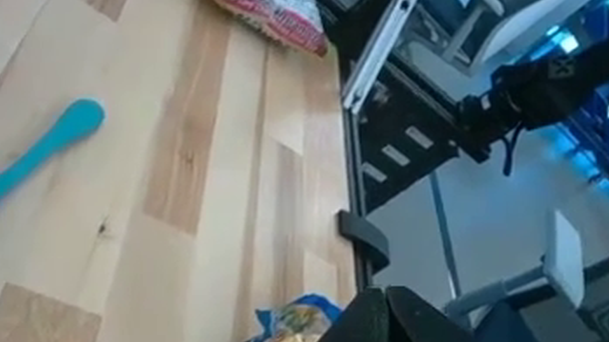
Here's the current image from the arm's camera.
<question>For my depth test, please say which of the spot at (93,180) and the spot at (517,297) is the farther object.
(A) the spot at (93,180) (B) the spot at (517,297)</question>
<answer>B</answer>
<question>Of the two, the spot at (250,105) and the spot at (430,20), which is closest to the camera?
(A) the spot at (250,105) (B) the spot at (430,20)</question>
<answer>A</answer>
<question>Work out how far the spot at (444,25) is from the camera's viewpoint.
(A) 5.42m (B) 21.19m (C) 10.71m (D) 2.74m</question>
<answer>D</answer>
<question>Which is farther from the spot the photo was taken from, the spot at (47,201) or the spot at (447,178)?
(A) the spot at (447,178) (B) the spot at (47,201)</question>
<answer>A</answer>
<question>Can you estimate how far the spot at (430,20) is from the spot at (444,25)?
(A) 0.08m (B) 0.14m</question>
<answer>A</answer>
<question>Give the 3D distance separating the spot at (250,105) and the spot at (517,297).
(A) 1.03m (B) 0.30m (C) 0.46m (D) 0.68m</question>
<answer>A</answer>
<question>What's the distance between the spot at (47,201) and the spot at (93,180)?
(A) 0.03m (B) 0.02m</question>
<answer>A</answer>
